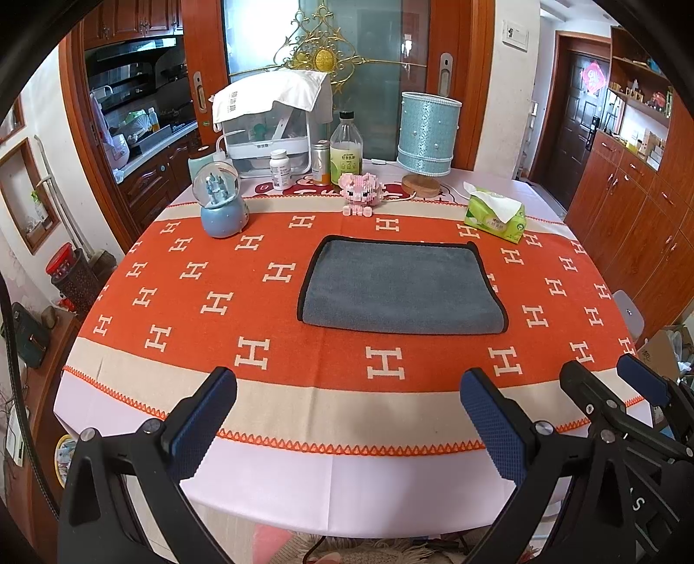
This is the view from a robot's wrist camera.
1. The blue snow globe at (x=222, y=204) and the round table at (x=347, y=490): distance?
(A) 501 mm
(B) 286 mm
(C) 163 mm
(A)
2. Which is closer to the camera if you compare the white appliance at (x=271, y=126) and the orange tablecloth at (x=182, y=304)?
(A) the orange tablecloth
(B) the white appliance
(A)
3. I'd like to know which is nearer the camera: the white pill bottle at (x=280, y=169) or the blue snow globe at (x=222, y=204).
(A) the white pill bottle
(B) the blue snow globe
(B)
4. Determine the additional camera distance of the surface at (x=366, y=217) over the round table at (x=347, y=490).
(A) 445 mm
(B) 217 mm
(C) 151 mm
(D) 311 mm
(D)
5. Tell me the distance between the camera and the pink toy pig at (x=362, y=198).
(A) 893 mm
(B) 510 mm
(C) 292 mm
(B)
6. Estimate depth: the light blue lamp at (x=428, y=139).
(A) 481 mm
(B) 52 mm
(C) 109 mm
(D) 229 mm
(A)
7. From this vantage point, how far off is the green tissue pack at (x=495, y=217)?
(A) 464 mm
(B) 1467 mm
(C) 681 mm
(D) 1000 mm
(A)
